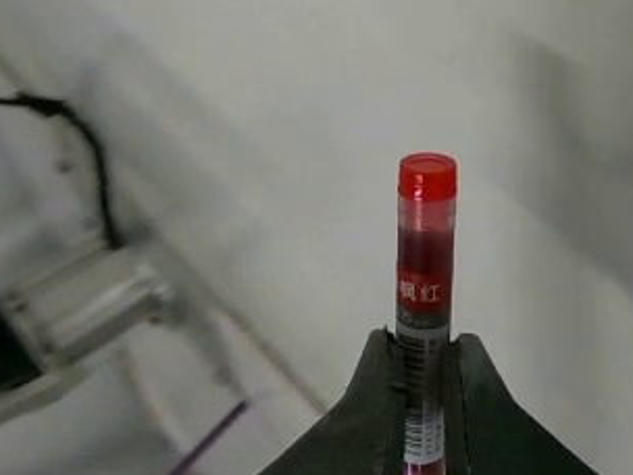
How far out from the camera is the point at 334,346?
13.98 inches

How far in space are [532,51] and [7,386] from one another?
425 millimetres

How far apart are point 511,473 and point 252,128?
0.224 metres

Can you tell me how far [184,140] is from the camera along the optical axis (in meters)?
0.370

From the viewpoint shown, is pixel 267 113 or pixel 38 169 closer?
pixel 267 113

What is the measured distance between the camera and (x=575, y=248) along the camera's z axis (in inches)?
6.76

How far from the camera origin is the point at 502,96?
165 millimetres

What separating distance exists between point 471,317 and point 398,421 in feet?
0.443

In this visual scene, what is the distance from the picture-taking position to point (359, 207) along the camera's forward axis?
0.837ft

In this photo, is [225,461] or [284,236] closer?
[284,236]

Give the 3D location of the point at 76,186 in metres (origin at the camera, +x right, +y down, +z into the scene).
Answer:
(-0.166, -0.036, 0.605)

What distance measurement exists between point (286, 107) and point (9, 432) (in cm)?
99.0

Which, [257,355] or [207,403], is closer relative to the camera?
[257,355]

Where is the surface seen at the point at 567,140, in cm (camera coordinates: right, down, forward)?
(4.9, -1.9, 15.5)

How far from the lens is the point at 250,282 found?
0.410 meters

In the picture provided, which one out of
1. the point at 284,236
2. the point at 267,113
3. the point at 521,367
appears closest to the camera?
the point at 521,367

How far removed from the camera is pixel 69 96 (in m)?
0.515

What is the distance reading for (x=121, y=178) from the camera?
527 millimetres

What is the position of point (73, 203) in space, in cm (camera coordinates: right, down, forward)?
(-19.3, -2.8, 70.1)

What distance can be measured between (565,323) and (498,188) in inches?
1.48

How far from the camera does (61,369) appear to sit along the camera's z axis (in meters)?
0.528

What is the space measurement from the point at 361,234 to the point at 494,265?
0.068 meters

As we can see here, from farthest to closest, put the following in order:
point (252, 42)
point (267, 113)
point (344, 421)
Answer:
point (267, 113)
point (252, 42)
point (344, 421)
